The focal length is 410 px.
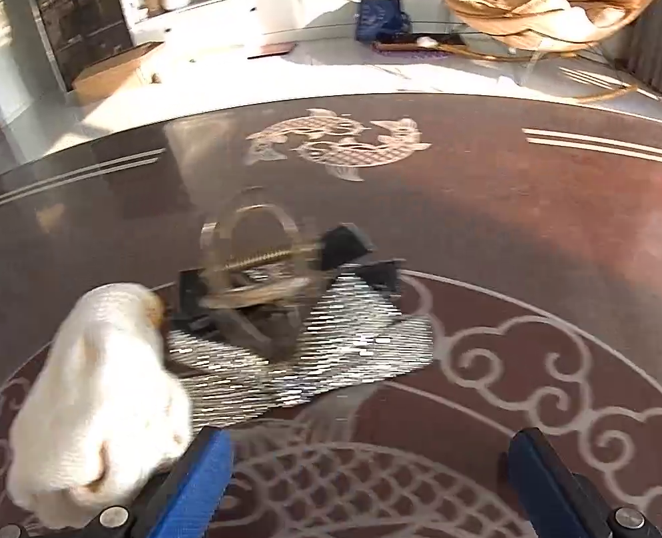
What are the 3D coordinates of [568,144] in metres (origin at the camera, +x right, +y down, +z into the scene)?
(0.159, -0.091, 0.239)

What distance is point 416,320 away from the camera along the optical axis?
13.3cm

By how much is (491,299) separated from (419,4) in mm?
2546

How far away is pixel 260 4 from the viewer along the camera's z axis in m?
2.21

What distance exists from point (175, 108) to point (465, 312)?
2057 millimetres

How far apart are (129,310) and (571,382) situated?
0.15 m

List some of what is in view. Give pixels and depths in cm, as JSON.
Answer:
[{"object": "silver sequin bow", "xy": [319, 355], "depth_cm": 12.3}]

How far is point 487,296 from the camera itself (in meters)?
0.16

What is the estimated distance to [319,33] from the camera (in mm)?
2330

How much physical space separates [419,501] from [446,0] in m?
1.82

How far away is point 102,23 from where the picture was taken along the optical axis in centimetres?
233.4

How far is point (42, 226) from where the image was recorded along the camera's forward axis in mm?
260

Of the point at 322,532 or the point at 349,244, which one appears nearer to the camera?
the point at 322,532

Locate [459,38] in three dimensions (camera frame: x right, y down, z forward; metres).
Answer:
(0.674, -1.309, 1.950)

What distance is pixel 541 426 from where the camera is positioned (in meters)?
0.12

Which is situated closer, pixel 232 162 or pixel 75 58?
pixel 232 162

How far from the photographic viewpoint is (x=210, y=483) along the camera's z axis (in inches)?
3.74

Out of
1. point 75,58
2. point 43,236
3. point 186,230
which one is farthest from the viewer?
point 75,58
